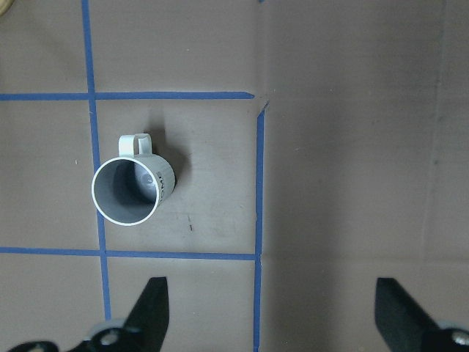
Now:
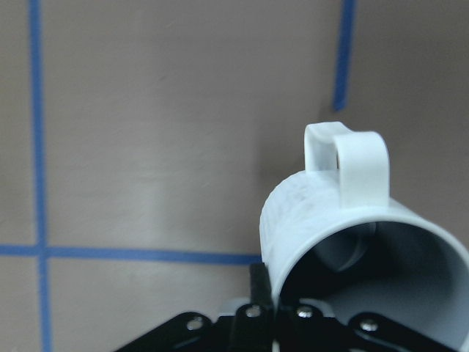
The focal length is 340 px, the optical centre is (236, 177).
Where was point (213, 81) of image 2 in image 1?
out of view
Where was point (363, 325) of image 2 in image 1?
on the gripper
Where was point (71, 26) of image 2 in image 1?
out of view
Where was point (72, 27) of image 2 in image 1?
out of view
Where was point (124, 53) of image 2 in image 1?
out of view
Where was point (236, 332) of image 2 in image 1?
on the gripper
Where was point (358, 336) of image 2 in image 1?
on the gripper
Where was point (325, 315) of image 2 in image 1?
on the gripper
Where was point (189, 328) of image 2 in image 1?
on the gripper
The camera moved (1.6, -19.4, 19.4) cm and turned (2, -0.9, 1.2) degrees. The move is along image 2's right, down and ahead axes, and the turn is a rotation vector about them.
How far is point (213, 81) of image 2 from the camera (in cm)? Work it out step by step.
Match in image 1: out of view, so can't triangulate
Depth by eye ~ 27.0 cm
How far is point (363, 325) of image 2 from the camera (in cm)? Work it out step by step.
Match in image 1: it moves with the camera, so can't triangulate
Depth by eye ~ 10.5 cm
